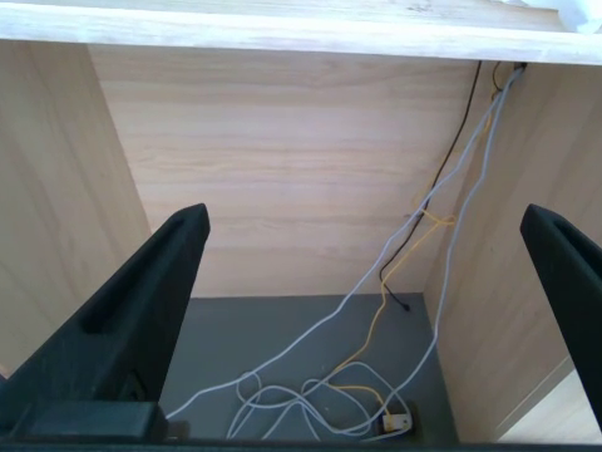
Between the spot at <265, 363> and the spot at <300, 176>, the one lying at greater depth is the spot at <265, 363>.
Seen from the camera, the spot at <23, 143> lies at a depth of fifty-eight centimetres.
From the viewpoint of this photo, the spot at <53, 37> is twenty-four centimetres away.
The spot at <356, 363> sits one hundred seven centimetres from the camera.
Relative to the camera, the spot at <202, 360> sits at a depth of one hundred eight centimetres.
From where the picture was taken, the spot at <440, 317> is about one hundred six centimetres away.
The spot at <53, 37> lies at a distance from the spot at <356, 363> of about ninety-eight centimetres.
